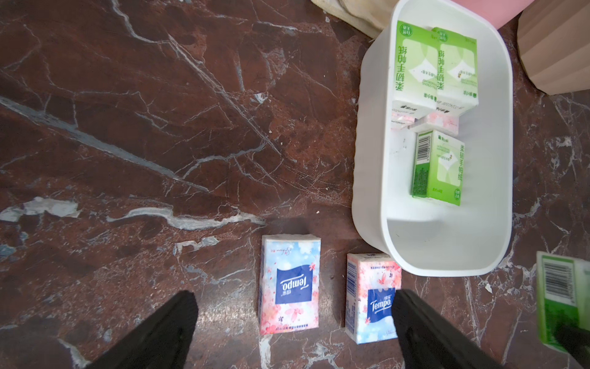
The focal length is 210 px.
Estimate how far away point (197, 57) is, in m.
0.19
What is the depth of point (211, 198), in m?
0.19
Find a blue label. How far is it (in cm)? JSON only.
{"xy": [293, 281], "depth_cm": 17.7}
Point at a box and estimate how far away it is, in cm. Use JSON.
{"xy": [437, 182], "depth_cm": 22.9}
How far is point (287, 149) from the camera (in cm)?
21.1
